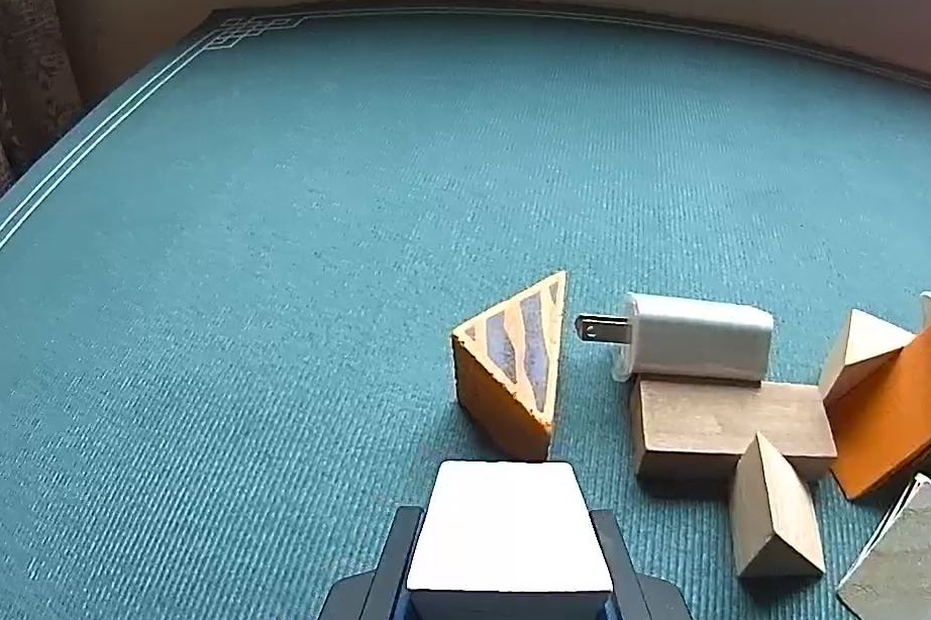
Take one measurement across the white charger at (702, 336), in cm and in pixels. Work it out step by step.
Physical span: about 5.8 cm
Endpoints: (578, 335), (770, 338)
Span in the image = sqrt((770 - 578)^2 + (338 - 335)^2) = 192 px
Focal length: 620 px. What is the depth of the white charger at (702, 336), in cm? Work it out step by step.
Depth = focal length * physical span / span in the image = 620 * 5.8 / 192 = 18.7 cm
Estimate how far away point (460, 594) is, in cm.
8.8
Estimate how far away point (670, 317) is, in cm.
17.3
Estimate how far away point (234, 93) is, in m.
0.345
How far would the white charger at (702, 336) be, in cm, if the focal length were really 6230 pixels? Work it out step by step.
Depth = focal length * physical span / span in the image = 6230 * 5.8 / 192 = 188.2 cm
